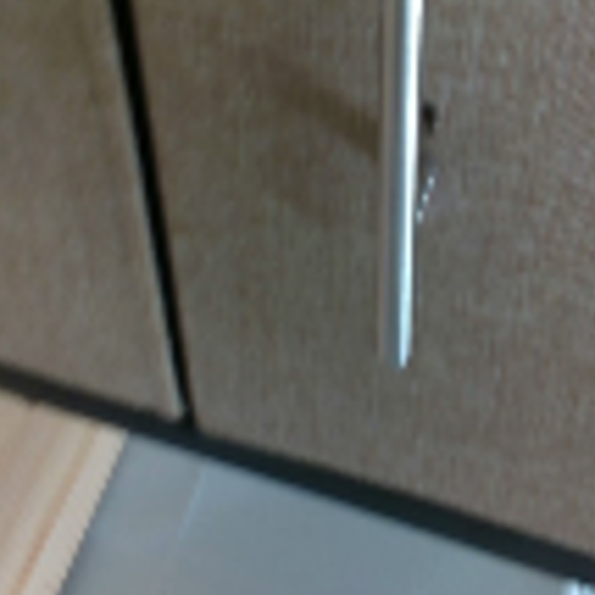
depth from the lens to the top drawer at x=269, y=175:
26.5cm.
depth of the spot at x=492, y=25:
21.7cm.
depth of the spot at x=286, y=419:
31.8cm.
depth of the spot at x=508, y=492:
29.6cm.
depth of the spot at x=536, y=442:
28.1cm.
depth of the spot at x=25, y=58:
27.5cm.
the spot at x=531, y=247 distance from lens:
24.5cm.
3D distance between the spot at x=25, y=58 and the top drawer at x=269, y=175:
10.5cm.
